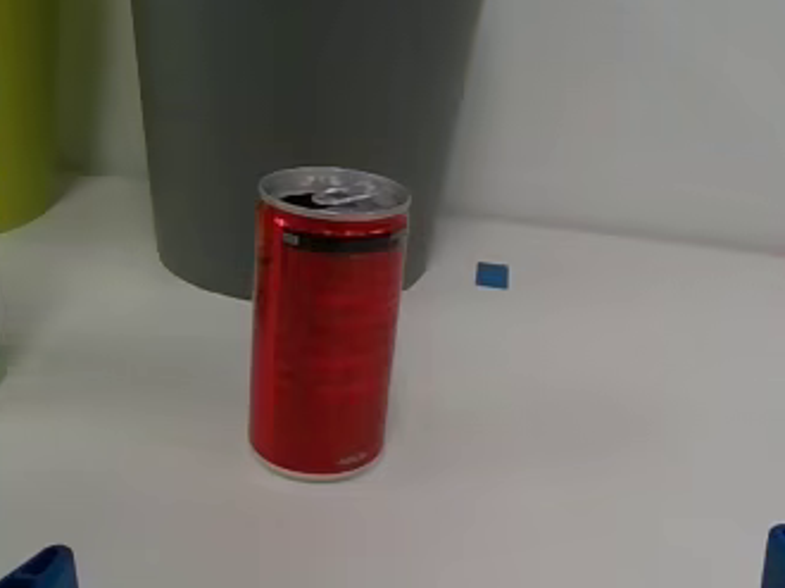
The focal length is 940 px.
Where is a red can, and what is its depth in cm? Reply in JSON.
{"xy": [329, 267], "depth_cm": 31.0}
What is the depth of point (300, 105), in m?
0.440
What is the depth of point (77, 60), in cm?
62.1
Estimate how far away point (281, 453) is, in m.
0.340
